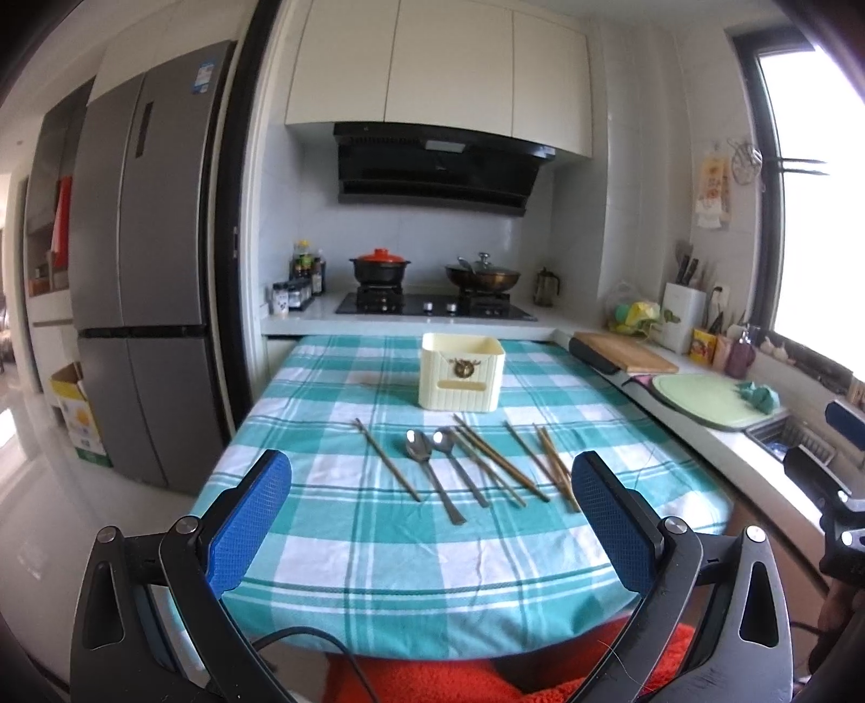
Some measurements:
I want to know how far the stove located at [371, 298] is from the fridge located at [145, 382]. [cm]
99.7 cm or so.
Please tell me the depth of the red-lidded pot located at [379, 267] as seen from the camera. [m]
1.244 m.
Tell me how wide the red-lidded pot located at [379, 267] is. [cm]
That'd be about 20.4 cm.
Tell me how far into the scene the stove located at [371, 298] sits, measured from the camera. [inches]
Maybe 50.3 in.
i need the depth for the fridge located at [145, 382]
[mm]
The camera is 955 mm from the fridge located at [145, 382].
